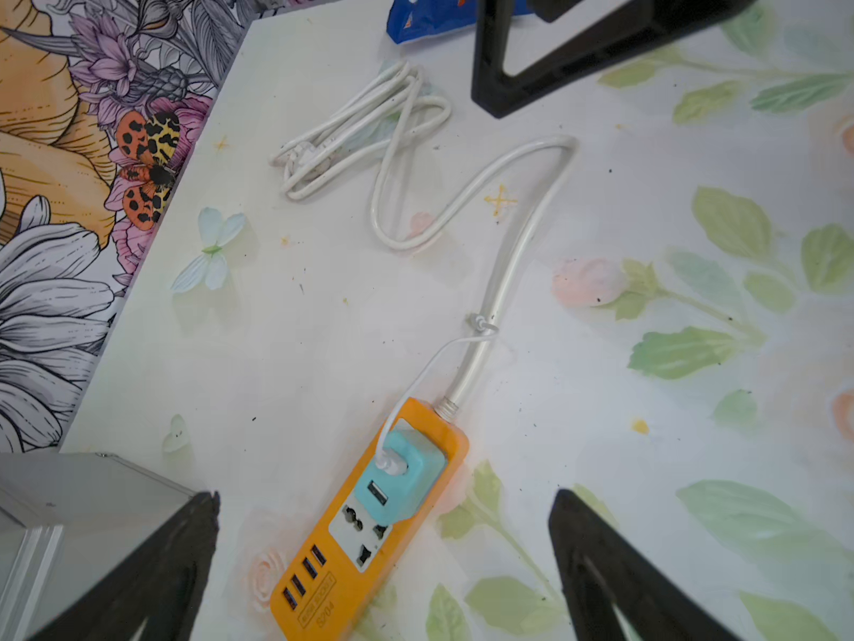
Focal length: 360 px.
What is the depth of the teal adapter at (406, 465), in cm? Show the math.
Physical size ≈ 5.6 cm
Opposite edges: (373, 518), (425, 436)
Apparent size = √((425 - 373)² + (518 - 436)²) = 97 px
Distance = focal length × physical size / apparent size = 360 × 5.6 / 97 = 20.8 cm
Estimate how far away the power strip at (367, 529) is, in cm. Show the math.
Physical size ≈ 5.3 cm
Opposite edges: (330, 504), (402, 552)
Apparent size = √((402 - 330)² + (552 - 504)²) = 87 px
Distance = focal length × physical size / apparent size = 360 × 5.3 / 87 = 21.9 cm
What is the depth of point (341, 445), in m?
0.28
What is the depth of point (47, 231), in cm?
40.6
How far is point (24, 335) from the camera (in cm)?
40.2
